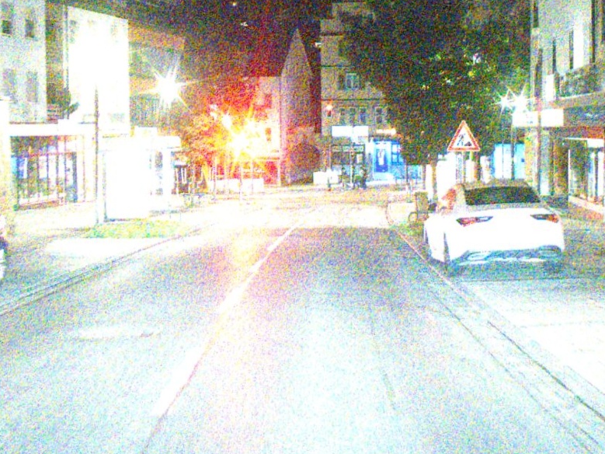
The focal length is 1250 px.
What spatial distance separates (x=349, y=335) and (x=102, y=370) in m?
3.26

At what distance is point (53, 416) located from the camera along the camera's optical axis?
8303 millimetres

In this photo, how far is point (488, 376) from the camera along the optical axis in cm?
1027

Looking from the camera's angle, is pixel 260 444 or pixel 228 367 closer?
pixel 260 444

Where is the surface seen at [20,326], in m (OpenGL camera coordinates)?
(-3.12, -1.05, -13.94)

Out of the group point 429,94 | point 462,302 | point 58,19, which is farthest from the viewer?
point 58,19

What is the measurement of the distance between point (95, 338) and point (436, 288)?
290 inches

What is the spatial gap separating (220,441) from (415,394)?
2276 mm

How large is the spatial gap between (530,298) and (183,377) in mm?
7635

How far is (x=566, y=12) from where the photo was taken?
139 ft

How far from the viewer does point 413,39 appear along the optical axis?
3366 cm

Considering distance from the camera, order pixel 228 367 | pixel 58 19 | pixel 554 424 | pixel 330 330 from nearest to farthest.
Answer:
pixel 554 424, pixel 228 367, pixel 330 330, pixel 58 19

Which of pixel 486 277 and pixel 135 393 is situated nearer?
pixel 135 393

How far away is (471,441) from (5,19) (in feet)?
172

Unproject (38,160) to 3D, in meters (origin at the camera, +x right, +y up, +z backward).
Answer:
(-11.11, 2.68, -52.84)

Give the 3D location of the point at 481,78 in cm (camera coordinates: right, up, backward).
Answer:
(500, 393, -3473)

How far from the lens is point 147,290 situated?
18.1m

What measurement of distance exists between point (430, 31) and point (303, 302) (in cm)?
1881

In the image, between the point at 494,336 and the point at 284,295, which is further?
the point at 284,295

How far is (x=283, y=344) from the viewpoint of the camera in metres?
12.0

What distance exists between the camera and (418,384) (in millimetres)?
9957

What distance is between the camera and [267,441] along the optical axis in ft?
25.0

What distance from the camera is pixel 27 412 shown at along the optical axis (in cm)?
852
